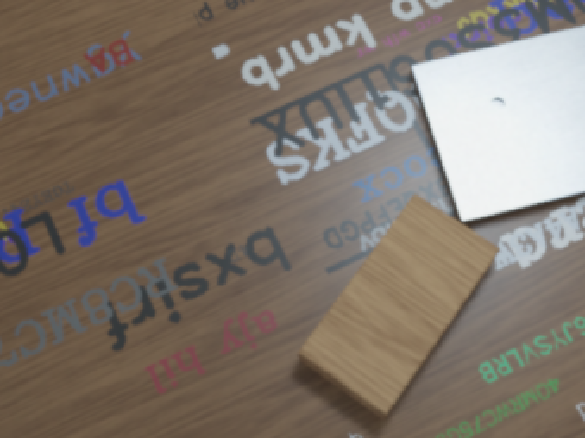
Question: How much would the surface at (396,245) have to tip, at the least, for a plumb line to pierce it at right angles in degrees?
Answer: 0

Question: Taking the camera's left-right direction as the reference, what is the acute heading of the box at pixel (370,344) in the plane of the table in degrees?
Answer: 54

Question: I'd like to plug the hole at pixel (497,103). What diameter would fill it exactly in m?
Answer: 0.007

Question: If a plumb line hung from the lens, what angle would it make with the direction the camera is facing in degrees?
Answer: 20

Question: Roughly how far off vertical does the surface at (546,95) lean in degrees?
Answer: 90

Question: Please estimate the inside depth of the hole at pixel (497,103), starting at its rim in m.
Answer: 0.003

